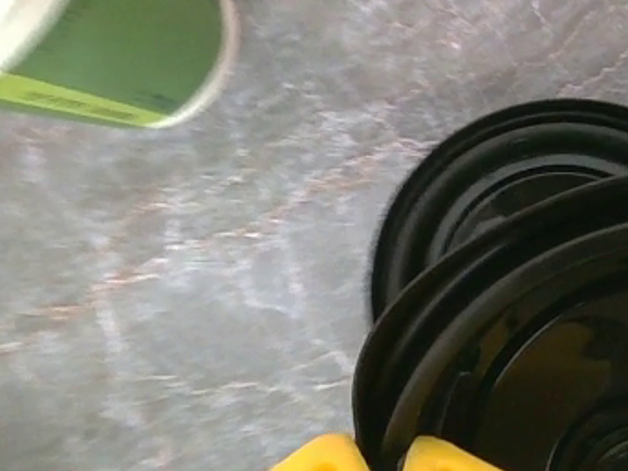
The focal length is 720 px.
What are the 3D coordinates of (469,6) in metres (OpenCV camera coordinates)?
(0.050, -0.073, 0.221)

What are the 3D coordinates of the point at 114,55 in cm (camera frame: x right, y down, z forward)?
(-5.0, -4.5, 18.5)

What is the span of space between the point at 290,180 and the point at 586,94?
98mm

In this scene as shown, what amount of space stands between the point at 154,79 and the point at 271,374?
3.90 inches

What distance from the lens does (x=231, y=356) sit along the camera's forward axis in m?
0.242

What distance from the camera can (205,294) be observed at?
24.6 centimetres

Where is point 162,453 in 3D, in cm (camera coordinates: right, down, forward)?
(-5.0, 7.2, 24.8)

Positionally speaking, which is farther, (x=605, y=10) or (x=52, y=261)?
(x=52, y=261)

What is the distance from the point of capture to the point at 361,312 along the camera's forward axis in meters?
0.227

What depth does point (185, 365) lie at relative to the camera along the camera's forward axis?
24.7 cm

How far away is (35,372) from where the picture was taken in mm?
265

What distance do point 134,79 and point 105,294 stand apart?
0.088 metres

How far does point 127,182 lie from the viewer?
258mm

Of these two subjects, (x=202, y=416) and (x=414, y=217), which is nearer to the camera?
(x=414, y=217)

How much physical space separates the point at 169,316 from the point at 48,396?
5.4 centimetres

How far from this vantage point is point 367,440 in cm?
9.3

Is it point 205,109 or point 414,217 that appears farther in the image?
point 205,109

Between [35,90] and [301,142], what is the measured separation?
3.41 inches

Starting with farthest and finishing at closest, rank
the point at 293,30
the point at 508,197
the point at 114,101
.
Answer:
the point at 293,30 → the point at 114,101 → the point at 508,197

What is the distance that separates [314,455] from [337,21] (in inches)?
7.02

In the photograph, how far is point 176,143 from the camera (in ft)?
0.828

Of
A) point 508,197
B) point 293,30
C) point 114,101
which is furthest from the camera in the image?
point 293,30

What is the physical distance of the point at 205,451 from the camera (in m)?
0.243
